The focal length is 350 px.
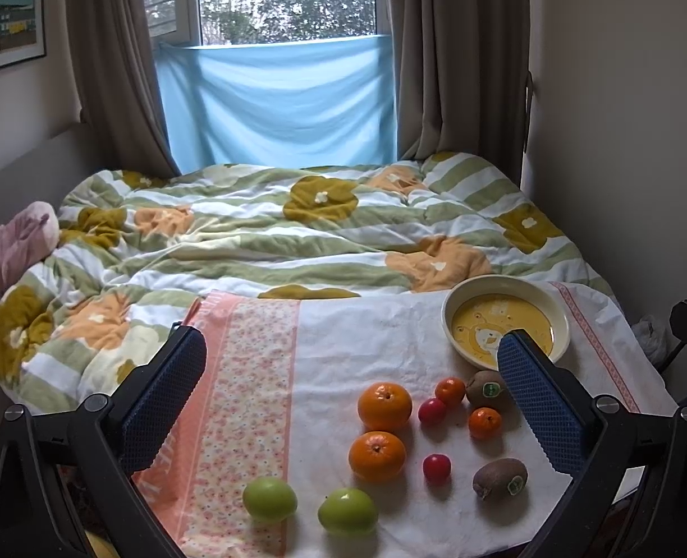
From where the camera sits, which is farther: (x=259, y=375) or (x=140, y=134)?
(x=140, y=134)

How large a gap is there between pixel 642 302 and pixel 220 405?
3.739 feet

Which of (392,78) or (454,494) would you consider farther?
(392,78)

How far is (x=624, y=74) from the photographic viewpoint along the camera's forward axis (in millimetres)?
650

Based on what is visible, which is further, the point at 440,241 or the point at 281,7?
the point at 281,7

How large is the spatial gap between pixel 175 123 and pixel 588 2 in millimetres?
1890

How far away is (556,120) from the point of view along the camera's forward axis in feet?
3.58

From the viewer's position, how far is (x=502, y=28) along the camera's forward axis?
103.9 centimetres

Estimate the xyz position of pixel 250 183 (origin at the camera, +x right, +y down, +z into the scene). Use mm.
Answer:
(-364, -362, 1265)

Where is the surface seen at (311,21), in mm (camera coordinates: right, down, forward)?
(-156, -1161, 1246)

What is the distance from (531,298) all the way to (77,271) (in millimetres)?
1166

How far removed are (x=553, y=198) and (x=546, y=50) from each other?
0.65 metres

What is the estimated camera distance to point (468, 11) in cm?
96.9

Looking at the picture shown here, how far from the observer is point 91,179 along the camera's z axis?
1.10m

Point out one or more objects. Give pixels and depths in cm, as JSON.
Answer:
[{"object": "flowered quilt", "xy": [300, 225], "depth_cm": 106.6}, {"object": "cloth-covered table", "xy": [356, 337], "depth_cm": 49.8}]

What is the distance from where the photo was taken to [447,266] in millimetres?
877

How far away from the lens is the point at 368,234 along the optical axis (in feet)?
3.29

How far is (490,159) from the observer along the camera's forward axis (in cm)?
143.4
